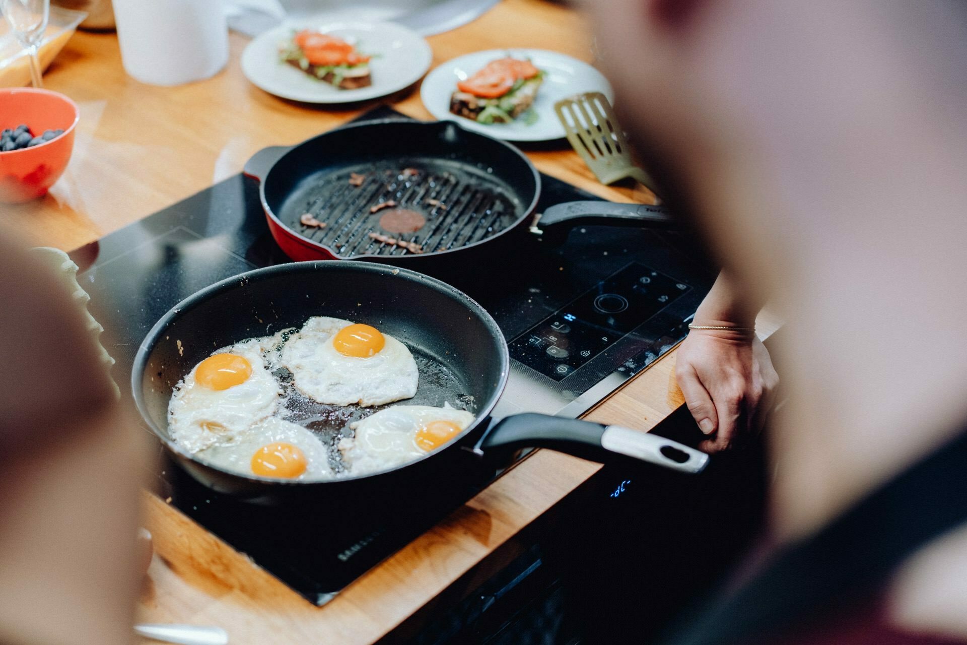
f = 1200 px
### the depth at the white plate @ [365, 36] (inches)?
55 inches

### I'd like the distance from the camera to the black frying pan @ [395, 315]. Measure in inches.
39 inches

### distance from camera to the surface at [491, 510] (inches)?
34 inches

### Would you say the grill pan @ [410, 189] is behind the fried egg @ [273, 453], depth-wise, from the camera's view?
yes

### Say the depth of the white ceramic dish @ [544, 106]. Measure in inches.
52 inches

